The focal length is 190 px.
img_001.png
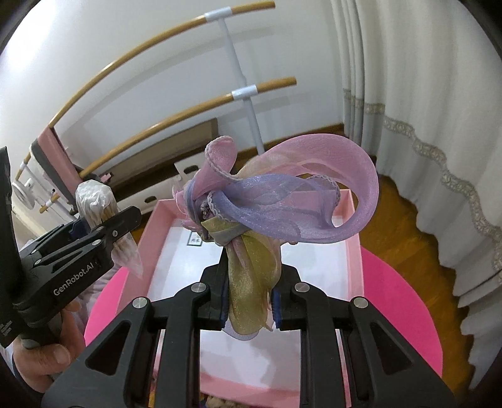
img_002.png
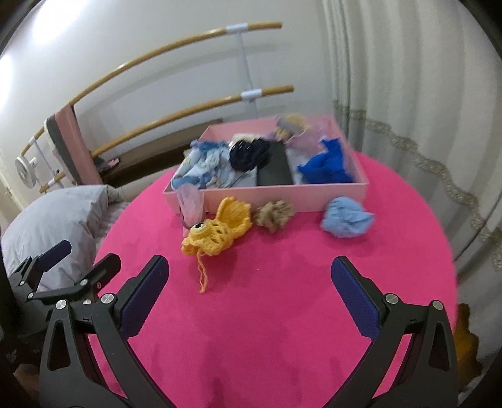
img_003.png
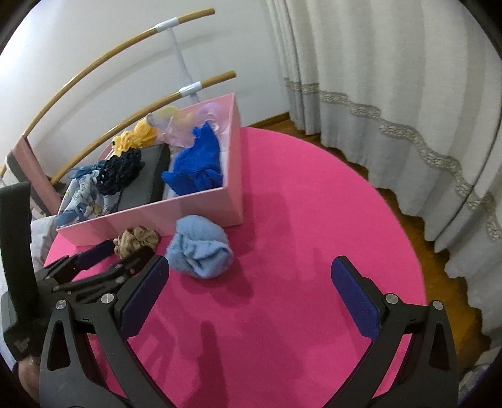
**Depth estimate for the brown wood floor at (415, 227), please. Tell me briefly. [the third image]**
Looks like 76.0 cm.

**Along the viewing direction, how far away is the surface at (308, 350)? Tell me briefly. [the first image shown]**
It's 4.4 cm away.

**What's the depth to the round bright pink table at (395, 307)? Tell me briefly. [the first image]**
Looks like 15.4 cm.

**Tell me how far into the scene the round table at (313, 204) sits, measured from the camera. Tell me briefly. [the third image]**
17.3 cm or so.

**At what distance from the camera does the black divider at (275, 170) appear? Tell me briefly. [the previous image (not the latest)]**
It's 28.7 cm away.

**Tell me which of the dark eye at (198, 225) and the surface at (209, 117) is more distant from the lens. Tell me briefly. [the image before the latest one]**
The farther one is the surface at (209, 117).

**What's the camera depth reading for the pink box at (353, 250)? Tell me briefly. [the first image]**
It's roughly 20.7 cm from the lens.

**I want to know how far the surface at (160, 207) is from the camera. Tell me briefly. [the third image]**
The camera is 15.5 cm from the surface at (160, 207).

